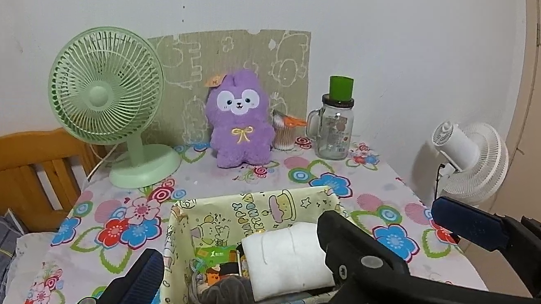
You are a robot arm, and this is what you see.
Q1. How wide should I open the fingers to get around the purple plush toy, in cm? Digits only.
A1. 12.3

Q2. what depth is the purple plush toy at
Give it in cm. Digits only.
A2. 51.6

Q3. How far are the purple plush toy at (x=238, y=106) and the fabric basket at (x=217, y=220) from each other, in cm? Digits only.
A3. 29.5

